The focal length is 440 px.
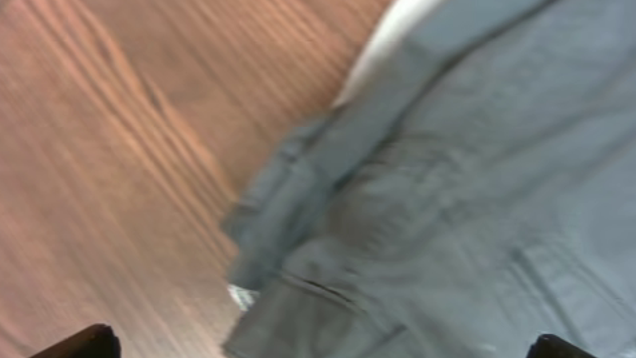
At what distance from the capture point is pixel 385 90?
7.42 inches

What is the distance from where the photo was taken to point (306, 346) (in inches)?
7.53

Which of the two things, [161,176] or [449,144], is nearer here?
[449,144]

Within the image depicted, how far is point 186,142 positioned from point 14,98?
0.398 feet

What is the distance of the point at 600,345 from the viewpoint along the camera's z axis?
17.1 centimetres

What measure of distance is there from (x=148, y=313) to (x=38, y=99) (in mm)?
155

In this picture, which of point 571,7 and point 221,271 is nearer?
point 571,7

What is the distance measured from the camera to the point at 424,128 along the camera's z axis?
0.176m

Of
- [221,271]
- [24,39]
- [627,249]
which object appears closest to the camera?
[627,249]

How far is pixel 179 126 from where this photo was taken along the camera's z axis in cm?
27.1

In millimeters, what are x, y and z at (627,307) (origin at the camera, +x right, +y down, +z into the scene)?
(125, 52, 169)

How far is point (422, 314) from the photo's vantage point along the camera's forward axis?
0.584 ft

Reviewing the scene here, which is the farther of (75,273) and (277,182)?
(75,273)

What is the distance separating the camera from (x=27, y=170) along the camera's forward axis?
27.9 centimetres

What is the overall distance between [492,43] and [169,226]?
20.2 cm

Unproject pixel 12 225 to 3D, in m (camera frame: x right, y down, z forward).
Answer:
(-0.194, 0.030, 0.277)

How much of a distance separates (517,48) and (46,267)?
29.0 centimetres

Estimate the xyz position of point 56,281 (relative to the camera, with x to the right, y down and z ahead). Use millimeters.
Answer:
(-163, 64, 270)

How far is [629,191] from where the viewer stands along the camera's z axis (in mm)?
166

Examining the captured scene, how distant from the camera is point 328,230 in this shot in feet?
0.603

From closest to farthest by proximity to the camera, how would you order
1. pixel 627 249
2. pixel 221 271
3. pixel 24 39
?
1. pixel 627 249
2. pixel 221 271
3. pixel 24 39

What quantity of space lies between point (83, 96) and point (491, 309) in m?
0.266

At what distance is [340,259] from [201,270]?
112 mm
